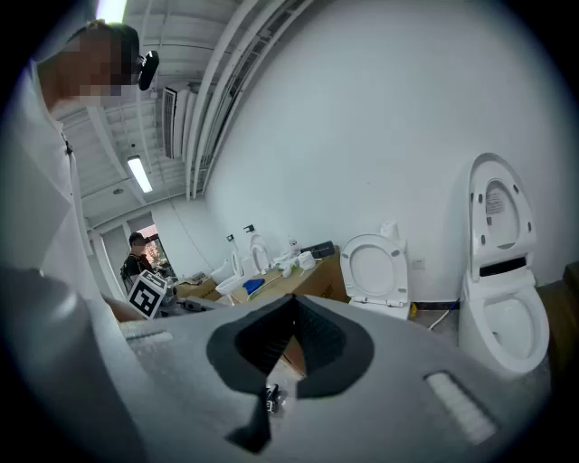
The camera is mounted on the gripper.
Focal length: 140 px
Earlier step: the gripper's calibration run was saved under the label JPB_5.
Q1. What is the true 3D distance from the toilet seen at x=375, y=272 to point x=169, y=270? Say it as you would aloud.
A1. four hundred twenty-three centimetres

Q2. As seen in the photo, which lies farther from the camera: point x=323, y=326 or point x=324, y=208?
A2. point x=324, y=208

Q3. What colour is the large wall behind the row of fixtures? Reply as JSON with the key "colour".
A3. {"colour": "white"}

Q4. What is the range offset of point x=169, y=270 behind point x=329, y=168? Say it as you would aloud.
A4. one hundred eighty centimetres

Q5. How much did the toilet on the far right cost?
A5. Can't tell from the photo.

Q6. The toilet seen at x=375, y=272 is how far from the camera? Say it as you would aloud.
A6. sixty-four centimetres

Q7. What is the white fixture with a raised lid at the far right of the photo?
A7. A toilet.

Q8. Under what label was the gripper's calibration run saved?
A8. The calibration run was saved under the label JPB_5.

